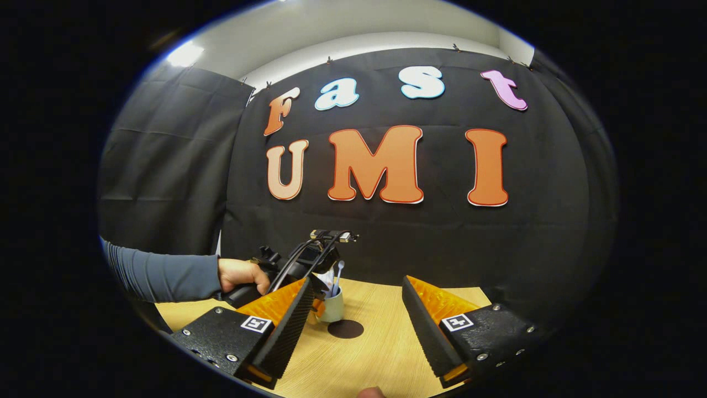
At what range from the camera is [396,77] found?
22.17 inches

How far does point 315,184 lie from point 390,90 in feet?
1.82

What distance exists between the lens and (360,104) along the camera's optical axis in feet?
2.06

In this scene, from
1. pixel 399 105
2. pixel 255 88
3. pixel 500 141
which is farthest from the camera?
pixel 255 88

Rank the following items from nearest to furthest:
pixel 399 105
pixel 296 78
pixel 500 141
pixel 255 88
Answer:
pixel 500 141, pixel 399 105, pixel 296 78, pixel 255 88

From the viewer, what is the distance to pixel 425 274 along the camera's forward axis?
1.856ft

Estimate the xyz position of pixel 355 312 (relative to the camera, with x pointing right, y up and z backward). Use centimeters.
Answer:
(0.0, -35.8, -42.5)

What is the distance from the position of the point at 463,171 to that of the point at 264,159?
3.070 ft

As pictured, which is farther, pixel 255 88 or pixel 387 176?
pixel 255 88

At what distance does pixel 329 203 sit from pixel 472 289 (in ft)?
2.28

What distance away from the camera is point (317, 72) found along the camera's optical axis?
0.73m

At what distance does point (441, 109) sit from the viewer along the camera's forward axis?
500mm

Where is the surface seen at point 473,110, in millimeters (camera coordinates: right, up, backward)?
(427, 386, -450)

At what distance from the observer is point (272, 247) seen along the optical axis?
82.4 centimetres

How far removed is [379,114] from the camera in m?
0.60

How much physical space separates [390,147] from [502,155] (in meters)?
0.41

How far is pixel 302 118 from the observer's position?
0.74 metres

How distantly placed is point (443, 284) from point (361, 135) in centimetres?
71.6

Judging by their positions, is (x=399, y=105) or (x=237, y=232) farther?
(x=237, y=232)

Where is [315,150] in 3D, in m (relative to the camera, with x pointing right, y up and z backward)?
(-0.174, 0.259, -0.706)

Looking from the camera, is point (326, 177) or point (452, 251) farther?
point (326, 177)

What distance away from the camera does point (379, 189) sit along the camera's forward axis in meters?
0.60

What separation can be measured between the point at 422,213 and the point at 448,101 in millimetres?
491
